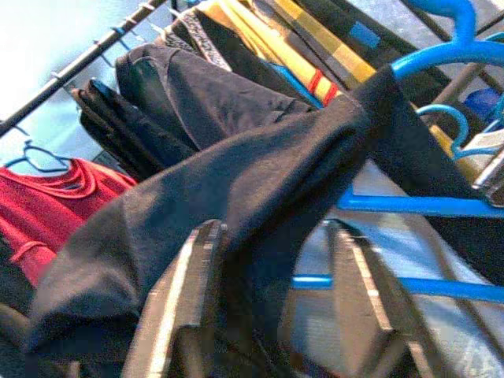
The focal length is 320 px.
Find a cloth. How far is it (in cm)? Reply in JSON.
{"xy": [230, 13], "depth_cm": 45.8}
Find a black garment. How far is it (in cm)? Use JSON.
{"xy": [146, 149], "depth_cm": 48.0}
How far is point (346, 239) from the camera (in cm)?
9.0
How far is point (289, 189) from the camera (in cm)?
9.8
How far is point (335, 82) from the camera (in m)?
0.428
